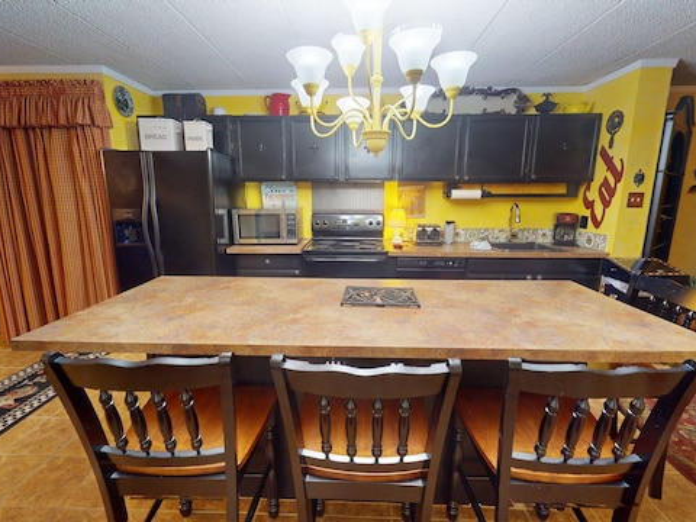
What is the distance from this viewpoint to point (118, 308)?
4.53ft

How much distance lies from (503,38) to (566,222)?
78.1 inches

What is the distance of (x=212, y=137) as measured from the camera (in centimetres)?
319

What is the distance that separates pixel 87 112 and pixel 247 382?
108 inches

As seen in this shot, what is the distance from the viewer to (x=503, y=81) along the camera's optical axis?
318 centimetres

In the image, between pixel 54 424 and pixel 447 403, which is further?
pixel 54 424

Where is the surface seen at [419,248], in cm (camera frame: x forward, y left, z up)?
(324, -69, 12)

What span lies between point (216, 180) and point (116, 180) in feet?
2.68

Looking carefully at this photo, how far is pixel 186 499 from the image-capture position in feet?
4.90

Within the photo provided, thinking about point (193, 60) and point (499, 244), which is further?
point (499, 244)

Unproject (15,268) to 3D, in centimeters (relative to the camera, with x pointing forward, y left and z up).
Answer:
(309, 303, -7)

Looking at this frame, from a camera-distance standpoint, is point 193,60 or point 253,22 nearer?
point 253,22

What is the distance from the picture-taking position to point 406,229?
3672mm

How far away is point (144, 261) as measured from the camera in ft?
9.78

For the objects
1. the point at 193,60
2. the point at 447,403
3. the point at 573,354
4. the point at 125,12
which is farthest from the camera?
the point at 193,60

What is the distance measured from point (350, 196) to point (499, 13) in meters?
2.01

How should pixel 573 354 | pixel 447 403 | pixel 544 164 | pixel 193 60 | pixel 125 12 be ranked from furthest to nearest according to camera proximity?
pixel 544 164, pixel 193 60, pixel 125 12, pixel 573 354, pixel 447 403

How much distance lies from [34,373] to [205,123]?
2.43m

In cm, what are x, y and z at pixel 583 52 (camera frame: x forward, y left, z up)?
(252, -175, 154)

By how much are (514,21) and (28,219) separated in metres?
4.14

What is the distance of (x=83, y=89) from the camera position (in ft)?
9.15

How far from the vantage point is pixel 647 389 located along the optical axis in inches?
31.6

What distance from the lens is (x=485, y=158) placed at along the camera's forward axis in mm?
3239
